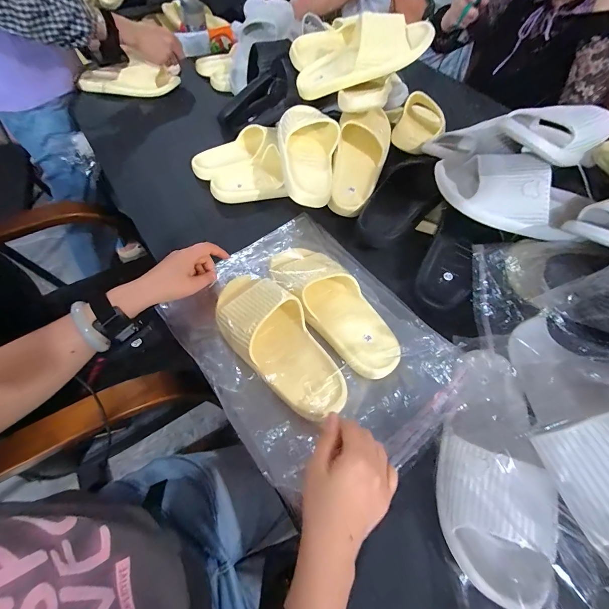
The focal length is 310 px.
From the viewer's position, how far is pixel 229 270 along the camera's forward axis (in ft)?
1.69

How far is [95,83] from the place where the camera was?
2.536 ft

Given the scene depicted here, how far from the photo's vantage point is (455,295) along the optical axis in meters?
0.49

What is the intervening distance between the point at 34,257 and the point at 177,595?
1.65 meters

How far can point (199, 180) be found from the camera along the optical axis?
0.65 m

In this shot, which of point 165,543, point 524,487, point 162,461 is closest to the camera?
point 524,487

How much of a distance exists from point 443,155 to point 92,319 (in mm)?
569

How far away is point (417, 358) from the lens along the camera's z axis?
1.443 ft

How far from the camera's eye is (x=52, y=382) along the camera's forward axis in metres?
0.36

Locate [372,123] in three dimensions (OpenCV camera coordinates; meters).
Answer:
(0.132, -0.352, 0.612)

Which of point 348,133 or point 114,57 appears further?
point 114,57

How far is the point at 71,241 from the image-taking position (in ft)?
4.83

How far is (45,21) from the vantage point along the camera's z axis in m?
0.60

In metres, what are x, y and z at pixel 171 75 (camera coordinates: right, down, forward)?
(-0.348, -0.596, 0.818)

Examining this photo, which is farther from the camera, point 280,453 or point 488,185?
point 488,185

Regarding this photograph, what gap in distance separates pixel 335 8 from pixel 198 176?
3.440 feet

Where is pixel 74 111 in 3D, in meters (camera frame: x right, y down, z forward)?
(-0.551, -0.463, 0.753)

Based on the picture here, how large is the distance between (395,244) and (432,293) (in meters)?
0.10

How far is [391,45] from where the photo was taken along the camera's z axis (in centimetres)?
56.0

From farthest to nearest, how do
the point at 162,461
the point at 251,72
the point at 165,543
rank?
the point at 251,72, the point at 162,461, the point at 165,543

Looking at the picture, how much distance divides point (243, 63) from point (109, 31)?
294mm

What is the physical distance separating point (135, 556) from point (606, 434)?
0.46 metres

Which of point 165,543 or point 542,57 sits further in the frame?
point 542,57
